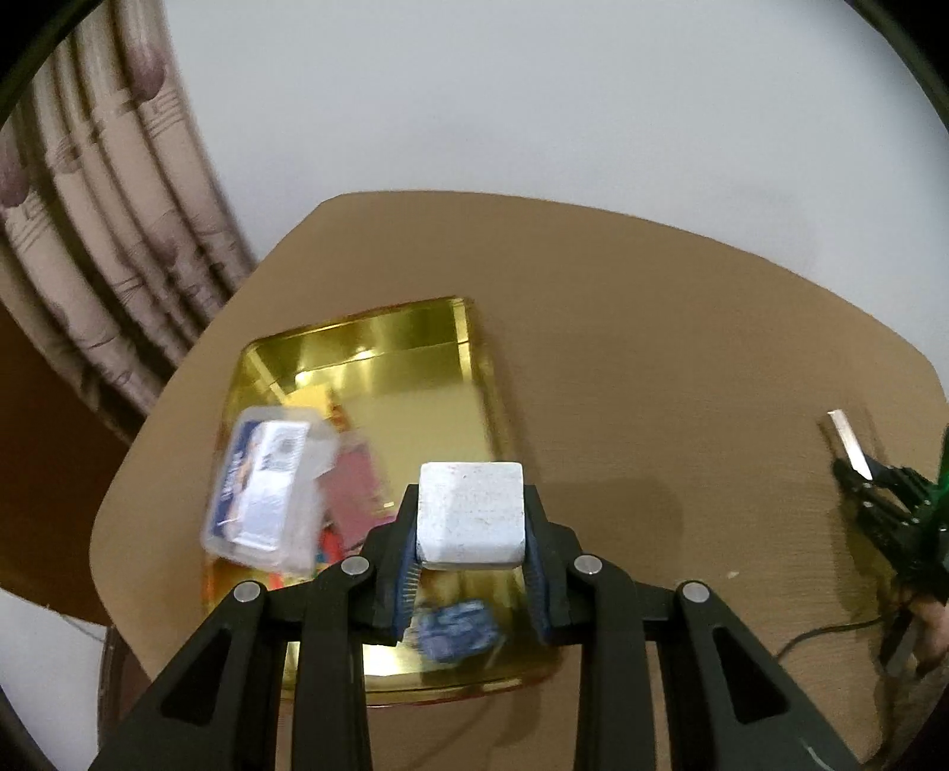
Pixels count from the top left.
In the comparison between the white speckled block and the printed label, the closer to the camera is the white speckled block.
The real width of the white speckled block is roughly 3.0 centimeters.
